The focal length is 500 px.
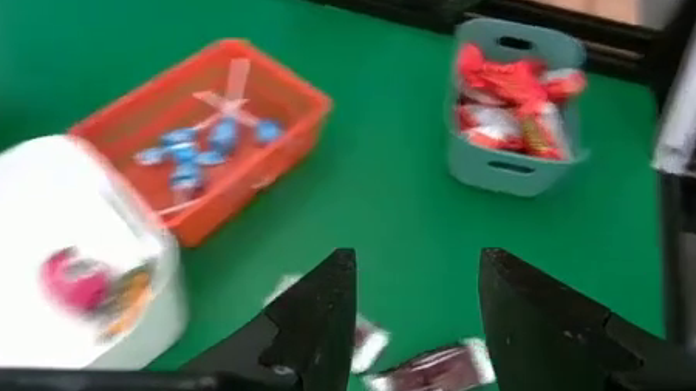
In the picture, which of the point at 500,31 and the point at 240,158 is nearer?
the point at 240,158

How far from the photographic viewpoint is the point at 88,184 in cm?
32.3

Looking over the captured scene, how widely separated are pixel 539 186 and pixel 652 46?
0.222 m

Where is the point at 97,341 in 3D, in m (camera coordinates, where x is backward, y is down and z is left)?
(-0.312, 0.091, 0.155)

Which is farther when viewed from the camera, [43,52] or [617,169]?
[43,52]

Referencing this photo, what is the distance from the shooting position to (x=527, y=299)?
77 mm

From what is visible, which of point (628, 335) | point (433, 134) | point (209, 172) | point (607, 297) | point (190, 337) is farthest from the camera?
point (433, 134)

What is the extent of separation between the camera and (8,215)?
1.029ft

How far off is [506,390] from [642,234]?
36.4cm

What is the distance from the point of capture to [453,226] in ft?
1.260

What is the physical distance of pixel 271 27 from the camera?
511 mm

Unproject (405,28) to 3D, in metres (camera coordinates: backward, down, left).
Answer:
(-0.519, -0.175, -0.061)

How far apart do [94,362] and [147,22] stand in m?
0.368

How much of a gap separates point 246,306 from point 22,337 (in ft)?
0.451

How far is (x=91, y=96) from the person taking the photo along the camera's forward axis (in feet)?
1.458

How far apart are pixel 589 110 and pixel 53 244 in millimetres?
459

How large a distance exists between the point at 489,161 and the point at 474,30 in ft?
0.461

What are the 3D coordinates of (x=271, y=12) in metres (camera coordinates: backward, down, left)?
(-0.524, -0.193, 0.081)

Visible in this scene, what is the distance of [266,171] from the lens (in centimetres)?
37.0

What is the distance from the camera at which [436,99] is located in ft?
1.517

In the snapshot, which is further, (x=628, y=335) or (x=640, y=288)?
(x=640, y=288)

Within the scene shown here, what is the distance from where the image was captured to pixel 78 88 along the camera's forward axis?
1.472 feet

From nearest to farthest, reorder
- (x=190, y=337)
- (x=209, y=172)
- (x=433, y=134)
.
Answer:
(x=190, y=337)
(x=209, y=172)
(x=433, y=134)
